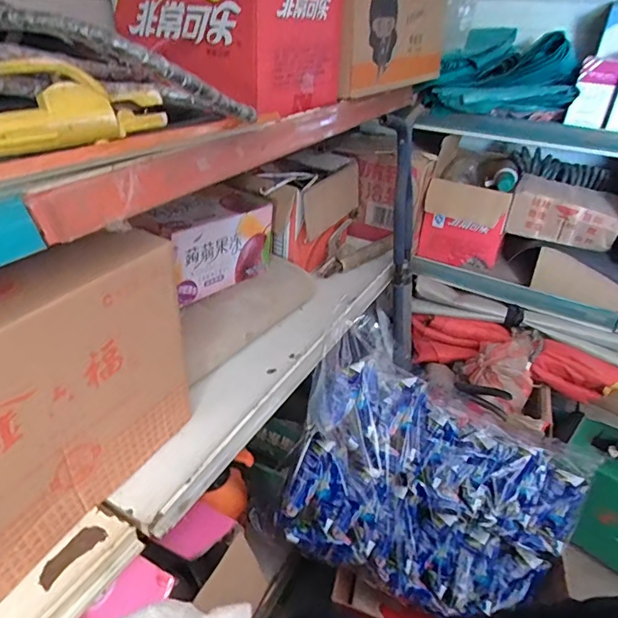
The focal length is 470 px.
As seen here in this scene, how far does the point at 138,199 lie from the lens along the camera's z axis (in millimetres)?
439

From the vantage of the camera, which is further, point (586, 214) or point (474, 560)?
point (586, 214)

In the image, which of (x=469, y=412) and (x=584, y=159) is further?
(x=584, y=159)

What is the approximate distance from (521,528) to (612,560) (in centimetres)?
39.7

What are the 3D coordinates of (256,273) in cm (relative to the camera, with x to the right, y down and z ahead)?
(-10.6, -7.1, 93.7)

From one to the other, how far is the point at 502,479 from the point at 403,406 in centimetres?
22.6

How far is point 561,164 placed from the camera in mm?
1245

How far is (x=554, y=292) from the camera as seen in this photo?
46.38 inches

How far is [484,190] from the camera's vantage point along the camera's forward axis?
1.146 meters

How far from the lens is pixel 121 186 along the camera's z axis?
42.3 centimetres

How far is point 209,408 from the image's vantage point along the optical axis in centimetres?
71.8

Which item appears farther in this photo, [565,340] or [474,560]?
[565,340]

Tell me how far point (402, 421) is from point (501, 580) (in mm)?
344

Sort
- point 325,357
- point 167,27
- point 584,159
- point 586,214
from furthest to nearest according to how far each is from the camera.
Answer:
point 584,159 > point 586,214 > point 325,357 > point 167,27

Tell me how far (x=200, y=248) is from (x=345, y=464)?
437 mm

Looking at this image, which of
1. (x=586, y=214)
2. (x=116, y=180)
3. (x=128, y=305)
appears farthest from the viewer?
(x=586, y=214)

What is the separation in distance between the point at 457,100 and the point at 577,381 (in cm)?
72.1

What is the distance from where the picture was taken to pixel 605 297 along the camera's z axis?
43.82 inches

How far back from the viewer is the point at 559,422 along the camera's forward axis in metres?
1.224

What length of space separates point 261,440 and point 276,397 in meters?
0.278

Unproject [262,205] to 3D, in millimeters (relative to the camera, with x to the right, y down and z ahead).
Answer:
(-87, -193, 870)

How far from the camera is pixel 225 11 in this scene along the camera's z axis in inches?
22.94

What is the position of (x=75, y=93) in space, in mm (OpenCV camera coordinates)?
(-220, -203, 440)
